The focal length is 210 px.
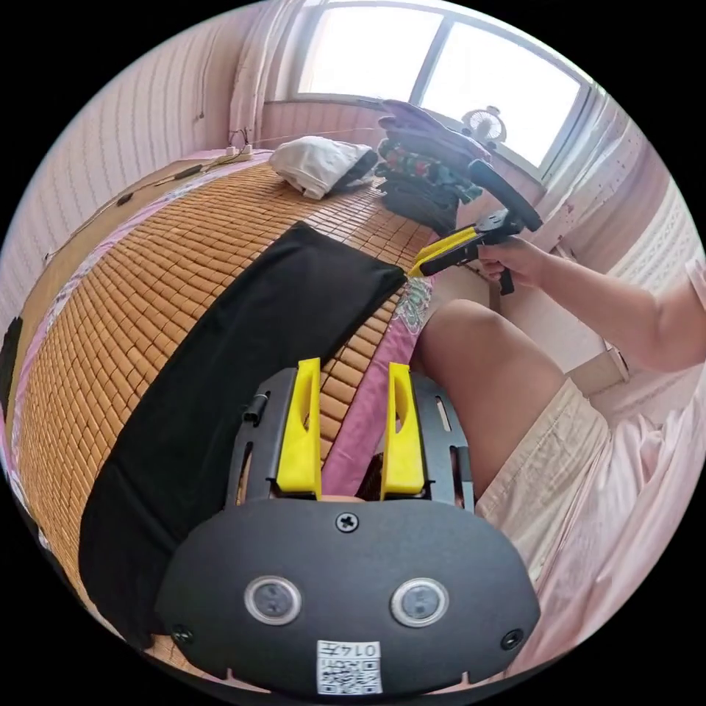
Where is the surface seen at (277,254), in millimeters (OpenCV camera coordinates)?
(-154, -207, 358)

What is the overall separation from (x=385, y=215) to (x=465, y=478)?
2.217 ft

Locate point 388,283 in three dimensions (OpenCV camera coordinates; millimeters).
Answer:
(63, -149, 383)

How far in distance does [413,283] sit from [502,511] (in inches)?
16.03

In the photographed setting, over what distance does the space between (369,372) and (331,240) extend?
31.4 centimetres

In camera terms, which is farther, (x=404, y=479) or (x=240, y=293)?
(x=240, y=293)

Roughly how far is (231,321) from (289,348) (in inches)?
4.23

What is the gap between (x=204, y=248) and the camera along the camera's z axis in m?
0.340

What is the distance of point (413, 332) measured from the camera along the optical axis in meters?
0.361

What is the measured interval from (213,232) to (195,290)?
0.205m

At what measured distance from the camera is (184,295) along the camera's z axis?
0.928 feet

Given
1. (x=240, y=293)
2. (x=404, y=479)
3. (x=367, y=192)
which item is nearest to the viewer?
(x=404, y=479)

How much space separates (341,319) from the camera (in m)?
0.318

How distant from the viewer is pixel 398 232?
0.497 m

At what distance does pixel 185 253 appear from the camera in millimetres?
327

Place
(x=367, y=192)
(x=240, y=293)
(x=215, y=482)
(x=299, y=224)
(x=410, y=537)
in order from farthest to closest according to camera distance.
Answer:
1. (x=367, y=192)
2. (x=299, y=224)
3. (x=240, y=293)
4. (x=215, y=482)
5. (x=410, y=537)

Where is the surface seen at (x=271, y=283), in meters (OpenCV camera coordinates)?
(-0.145, -0.131, 0.322)

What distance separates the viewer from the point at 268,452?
2.67 inches

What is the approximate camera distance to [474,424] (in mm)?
233

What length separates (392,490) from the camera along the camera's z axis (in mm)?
61

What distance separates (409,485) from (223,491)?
22.8 centimetres

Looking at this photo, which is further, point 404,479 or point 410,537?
point 404,479

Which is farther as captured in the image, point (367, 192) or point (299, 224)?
point (367, 192)
